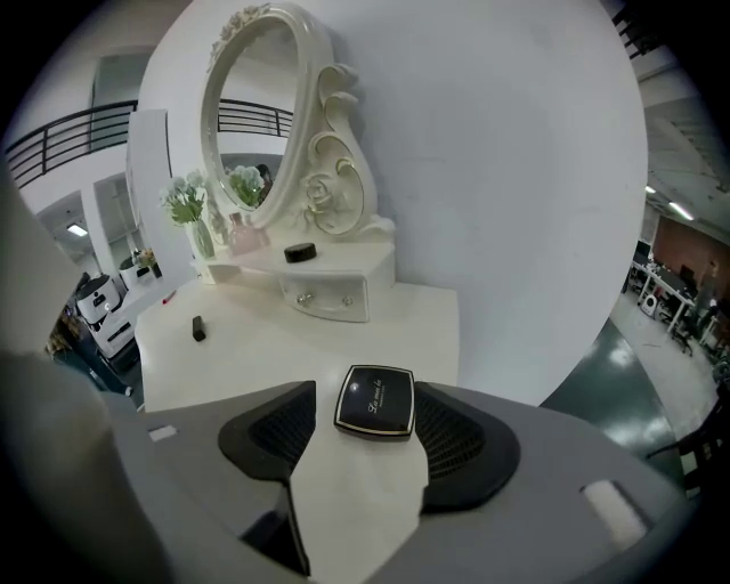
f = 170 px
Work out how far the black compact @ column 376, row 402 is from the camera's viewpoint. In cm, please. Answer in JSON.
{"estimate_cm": 14.5}
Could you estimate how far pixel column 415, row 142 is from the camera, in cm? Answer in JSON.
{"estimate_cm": 22.2}
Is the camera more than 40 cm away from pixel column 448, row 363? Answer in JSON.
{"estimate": false}
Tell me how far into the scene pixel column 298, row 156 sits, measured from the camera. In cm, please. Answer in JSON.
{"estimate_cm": 26.5}
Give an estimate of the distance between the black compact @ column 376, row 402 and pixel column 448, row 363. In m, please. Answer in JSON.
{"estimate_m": 0.102}
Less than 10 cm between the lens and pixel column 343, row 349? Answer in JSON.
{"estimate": false}
